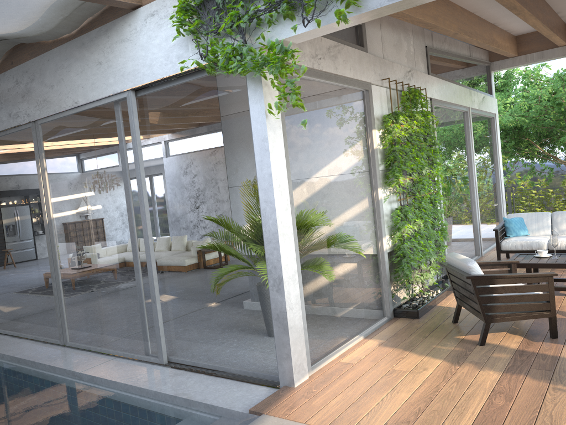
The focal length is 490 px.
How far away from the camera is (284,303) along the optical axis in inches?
154

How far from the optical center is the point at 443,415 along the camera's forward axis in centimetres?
324

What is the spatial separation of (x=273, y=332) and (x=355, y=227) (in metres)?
1.50

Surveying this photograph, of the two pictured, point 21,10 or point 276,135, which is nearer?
point 276,135

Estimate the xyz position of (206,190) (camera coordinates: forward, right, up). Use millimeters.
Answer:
(4420, -685, 197)

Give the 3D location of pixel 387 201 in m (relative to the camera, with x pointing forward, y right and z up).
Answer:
(5.67, 1.20, 0.13)

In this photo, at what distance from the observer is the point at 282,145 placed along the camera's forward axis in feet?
13.1

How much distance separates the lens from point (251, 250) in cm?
419

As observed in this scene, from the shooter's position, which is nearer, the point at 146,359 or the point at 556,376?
the point at 556,376

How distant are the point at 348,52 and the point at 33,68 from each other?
143 inches

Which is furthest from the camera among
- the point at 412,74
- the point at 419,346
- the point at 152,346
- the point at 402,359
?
the point at 412,74

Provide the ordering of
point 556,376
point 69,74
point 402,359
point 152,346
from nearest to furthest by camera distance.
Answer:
1. point 556,376
2. point 402,359
3. point 152,346
4. point 69,74

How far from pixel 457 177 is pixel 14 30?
254 inches

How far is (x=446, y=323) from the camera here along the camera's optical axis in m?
5.17

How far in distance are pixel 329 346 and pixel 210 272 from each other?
1286 millimetres

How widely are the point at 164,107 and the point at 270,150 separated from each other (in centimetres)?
137

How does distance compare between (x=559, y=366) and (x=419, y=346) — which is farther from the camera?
(x=419, y=346)

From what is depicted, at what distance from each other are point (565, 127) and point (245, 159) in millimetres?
16417

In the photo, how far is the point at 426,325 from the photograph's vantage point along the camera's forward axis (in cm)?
517

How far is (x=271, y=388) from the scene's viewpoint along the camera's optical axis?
4.06 meters

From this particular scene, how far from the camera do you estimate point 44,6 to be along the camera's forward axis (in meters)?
4.59

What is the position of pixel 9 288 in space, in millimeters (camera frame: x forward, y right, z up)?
(6660, -3714, -1033)

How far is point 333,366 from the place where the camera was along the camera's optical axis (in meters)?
4.32
